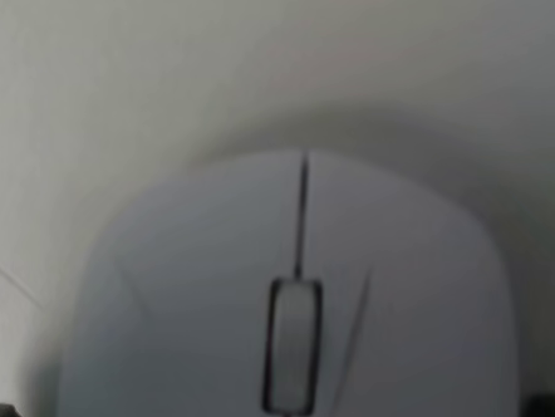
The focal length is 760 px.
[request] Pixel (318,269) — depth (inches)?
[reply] About 3.7 in from the camera.
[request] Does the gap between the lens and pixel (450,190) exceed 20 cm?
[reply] No.
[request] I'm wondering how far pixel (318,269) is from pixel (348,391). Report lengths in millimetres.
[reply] The distance is about 15 mm.
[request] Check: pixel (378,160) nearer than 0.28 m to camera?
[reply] Yes.
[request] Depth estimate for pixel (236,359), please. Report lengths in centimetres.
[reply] It's roughly 9.2 cm from the lens.
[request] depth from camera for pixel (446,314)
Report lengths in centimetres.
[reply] Close to 9.5 cm.
